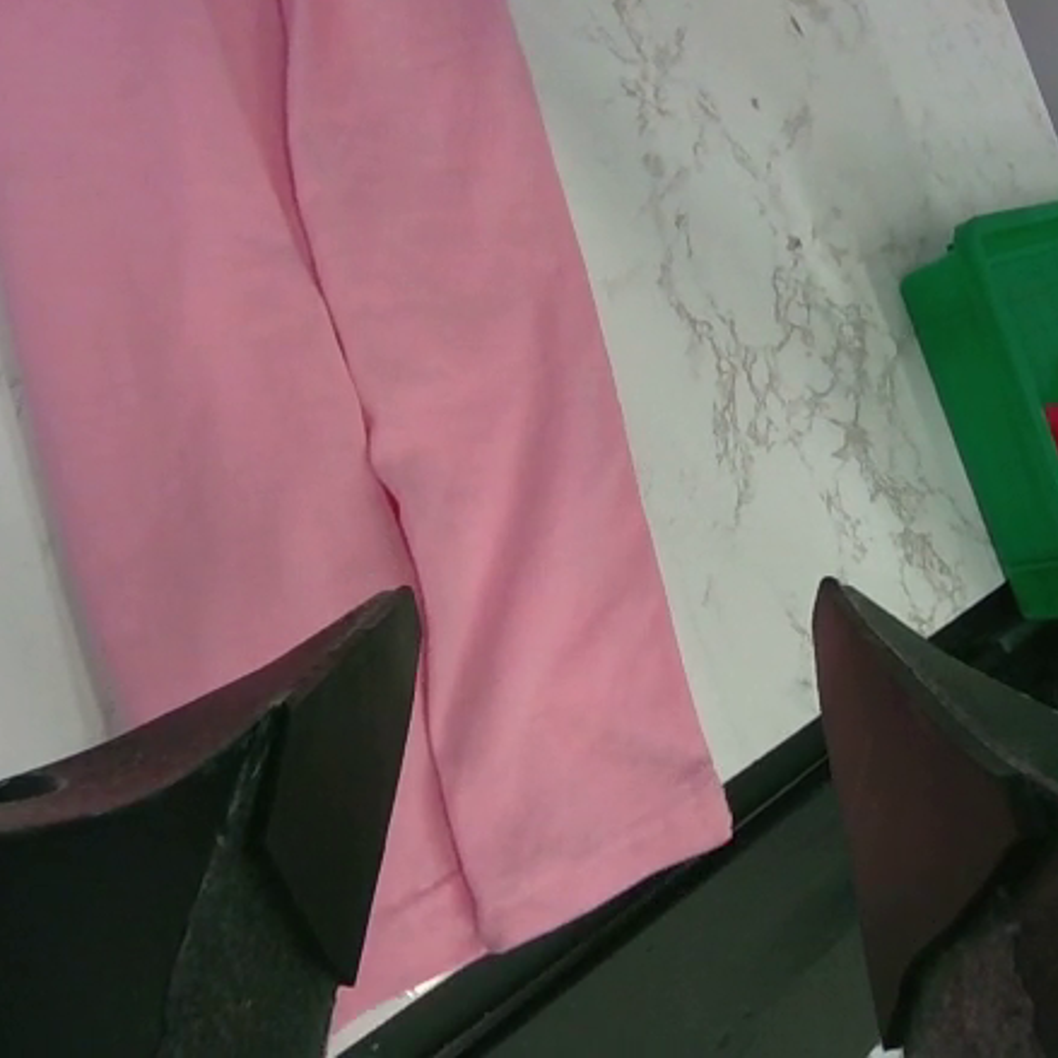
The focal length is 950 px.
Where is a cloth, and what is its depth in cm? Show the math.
Location: (295, 273)
Endpoints: (44, 479), (598, 332)
Apparent size = sqrt((598 - 44)**2 + (479 - 332)**2) = 573 px
Physical size ~ 22.5 cm
Distance from the camera = focal length * physical size / apparent size = 950 * 22.5 / 573 = 37.3 cm
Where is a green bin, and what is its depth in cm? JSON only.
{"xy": [996, 309], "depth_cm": 51.4}
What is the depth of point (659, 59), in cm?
48.7
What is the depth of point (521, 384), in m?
0.40
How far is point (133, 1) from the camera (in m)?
0.34
